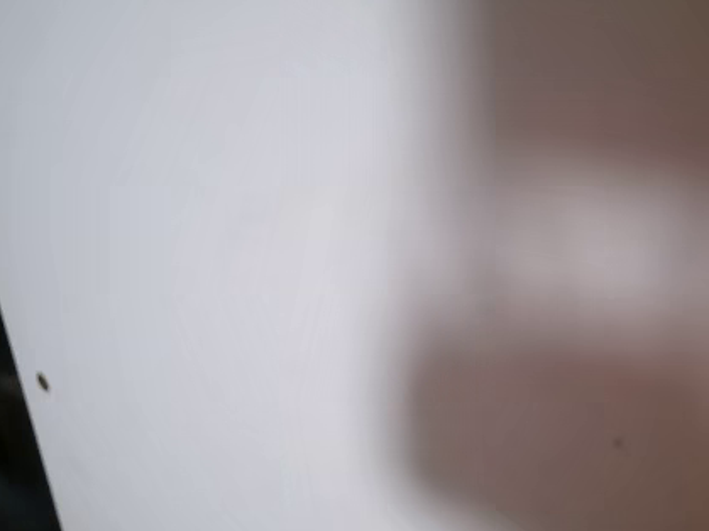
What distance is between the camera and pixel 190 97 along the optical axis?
0.480ft

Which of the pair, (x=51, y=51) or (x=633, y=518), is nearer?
(x=633, y=518)

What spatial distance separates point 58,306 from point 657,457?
19.7 cm

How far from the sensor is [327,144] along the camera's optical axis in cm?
12.9

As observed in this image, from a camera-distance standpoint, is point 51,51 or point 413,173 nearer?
point 413,173

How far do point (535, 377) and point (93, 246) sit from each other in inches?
5.64

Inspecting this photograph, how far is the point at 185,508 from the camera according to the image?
0.709 ft

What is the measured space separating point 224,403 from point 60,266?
0.078m

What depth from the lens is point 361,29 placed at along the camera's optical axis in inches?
4.53

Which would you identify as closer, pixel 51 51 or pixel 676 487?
pixel 676 487

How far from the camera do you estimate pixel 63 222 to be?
0.196m

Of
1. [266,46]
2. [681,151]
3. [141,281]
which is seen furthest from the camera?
[141,281]

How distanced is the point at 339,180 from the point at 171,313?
0.080 meters

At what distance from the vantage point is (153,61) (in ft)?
0.490

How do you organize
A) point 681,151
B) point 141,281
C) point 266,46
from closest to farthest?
point 681,151 → point 266,46 → point 141,281

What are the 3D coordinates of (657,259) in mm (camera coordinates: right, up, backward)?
(51, 1, -97)

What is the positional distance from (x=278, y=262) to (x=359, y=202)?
31 mm

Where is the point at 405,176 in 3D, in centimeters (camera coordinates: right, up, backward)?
(1.0, 1.8, -12.0)

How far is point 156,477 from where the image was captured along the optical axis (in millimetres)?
221

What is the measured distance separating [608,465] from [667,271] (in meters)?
0.043

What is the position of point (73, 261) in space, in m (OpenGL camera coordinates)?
(-0.093, 0.001, -0.201)

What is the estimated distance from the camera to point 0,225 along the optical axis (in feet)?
0.720

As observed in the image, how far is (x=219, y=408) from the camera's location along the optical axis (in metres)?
0.184
